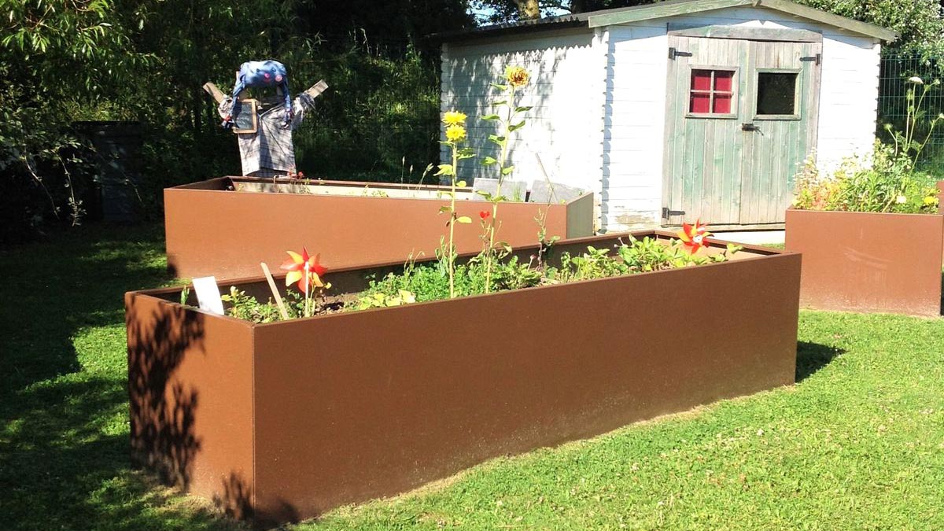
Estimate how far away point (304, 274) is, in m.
4.730
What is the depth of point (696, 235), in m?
6.281
